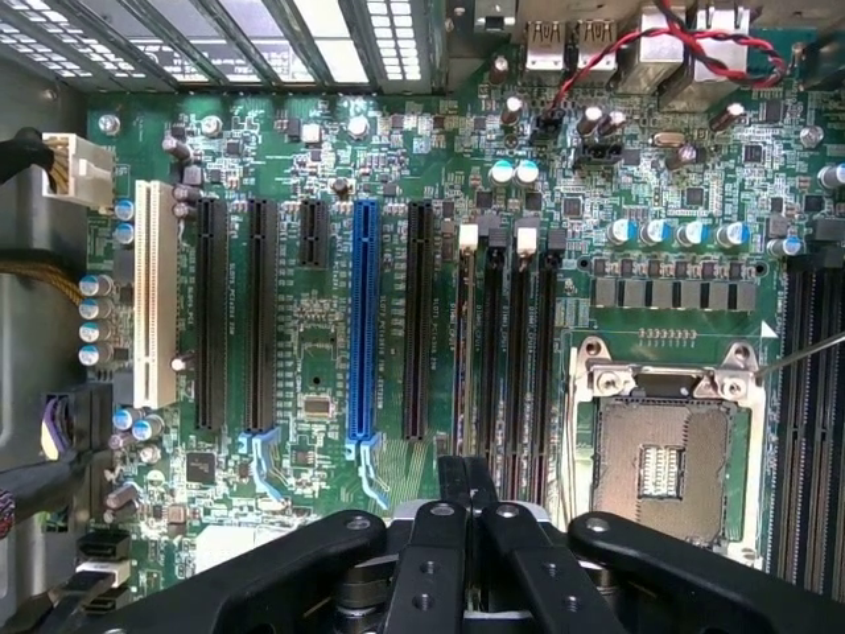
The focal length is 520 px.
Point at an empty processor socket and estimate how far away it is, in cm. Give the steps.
Position in the image: (667, 462)
Edge pixels: (597, 464), (724, 474)
Size in the image = sqrt((724 - 597)**2 + (474 - 464)**2) = 127 px
True size ~ 4.9 cm
Depth = focal length * true size / size in the image = 520 * 4.9 / 127 = 20.1 cm
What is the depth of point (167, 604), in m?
0.07
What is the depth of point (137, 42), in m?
0.17
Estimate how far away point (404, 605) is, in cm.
7.4
